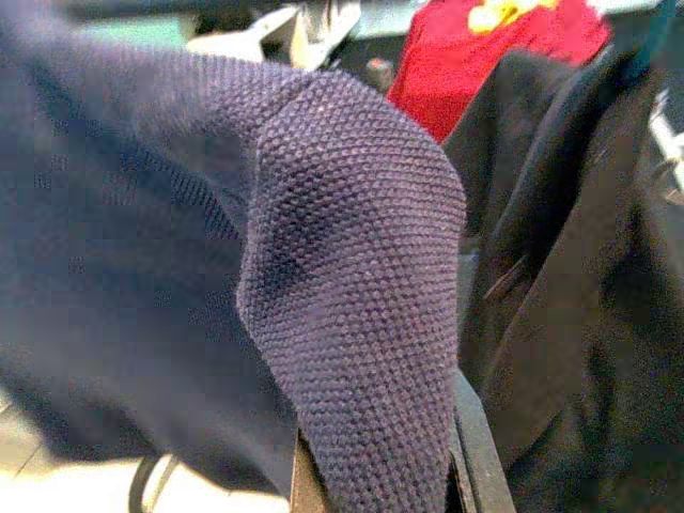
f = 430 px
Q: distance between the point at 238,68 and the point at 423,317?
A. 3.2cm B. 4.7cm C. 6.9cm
B. 4.7cm
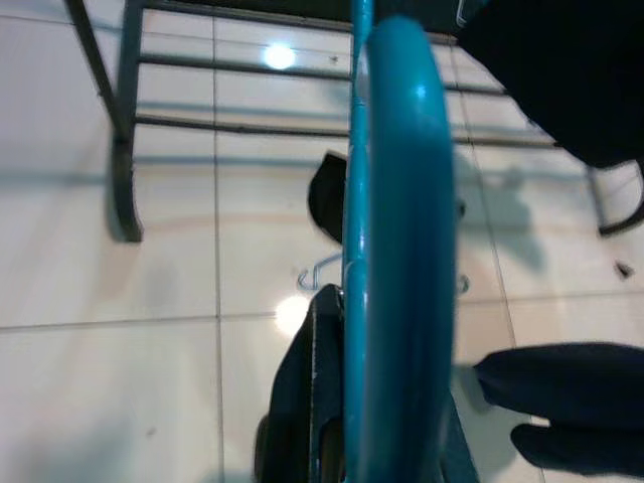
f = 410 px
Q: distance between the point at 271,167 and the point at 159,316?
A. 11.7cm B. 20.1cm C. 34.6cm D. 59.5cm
C. 34.6cm
